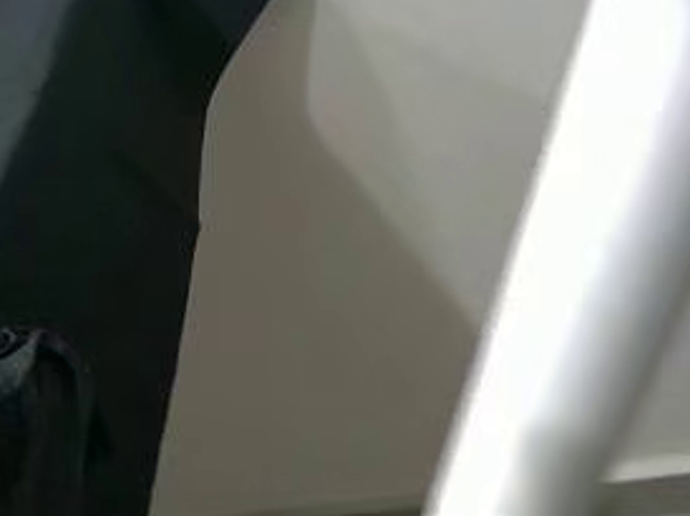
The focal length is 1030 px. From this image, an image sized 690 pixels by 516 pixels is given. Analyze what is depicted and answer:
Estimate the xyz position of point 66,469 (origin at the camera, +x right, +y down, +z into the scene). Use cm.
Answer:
(-2.6, 1.9, 9.4)

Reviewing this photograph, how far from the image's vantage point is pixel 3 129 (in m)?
0.424

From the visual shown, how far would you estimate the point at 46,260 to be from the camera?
0.397 m

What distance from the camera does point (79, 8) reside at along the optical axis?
0.501m

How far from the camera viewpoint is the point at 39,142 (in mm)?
425

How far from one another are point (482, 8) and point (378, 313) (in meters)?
0.275

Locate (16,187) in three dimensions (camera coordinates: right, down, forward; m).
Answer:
(-0.129, -0.027, 0.400)

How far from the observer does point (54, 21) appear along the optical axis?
19.35 inches

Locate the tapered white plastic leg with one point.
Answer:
(590,323)

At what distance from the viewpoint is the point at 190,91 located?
22.48 inches

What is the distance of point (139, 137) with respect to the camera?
49.9cm

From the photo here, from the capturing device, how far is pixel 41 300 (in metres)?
0.385
